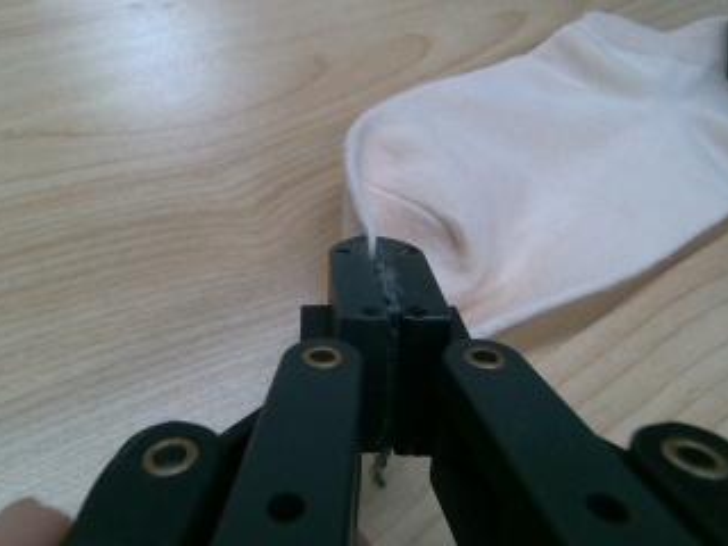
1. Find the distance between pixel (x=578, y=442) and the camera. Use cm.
5.9cm
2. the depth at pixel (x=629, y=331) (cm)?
13.4cm
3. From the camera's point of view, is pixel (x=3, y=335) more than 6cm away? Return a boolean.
True
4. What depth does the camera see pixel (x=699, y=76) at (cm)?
18.8cm
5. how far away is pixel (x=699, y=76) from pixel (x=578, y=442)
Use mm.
185mm
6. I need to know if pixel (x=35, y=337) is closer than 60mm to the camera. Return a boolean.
False
